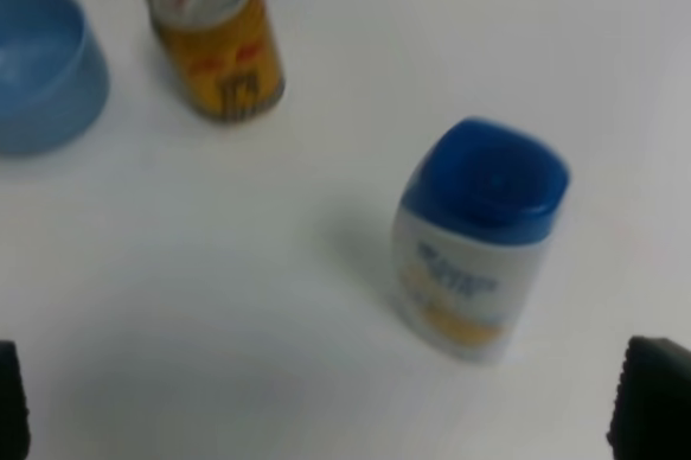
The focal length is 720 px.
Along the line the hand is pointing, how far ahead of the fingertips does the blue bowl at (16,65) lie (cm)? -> Along the tool axis, the blue bowl at (16,65) sits beyond the tool tip by 39.7 centimetres.
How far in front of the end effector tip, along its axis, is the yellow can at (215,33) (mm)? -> The remaining forward travel before the fingers are even with the yellow can at (215,33) is 294 millimetres.
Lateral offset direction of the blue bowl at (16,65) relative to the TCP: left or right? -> The blue bowl at (16,65) is positioned to the gripper's left.
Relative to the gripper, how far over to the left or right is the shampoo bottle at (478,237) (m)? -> Taken left-right from the claw, the shampoo bottle at (478,237) is located 0.055 metres to the right.
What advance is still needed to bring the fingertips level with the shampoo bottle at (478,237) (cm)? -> Counting only the direction the gripper points, the shampoo bottle at (478,237) is ahead of the jaw tips by 11.6 centimetres.
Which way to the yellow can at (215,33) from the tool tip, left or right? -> The yellow can at (215,33) is positioned to the gripper's left.
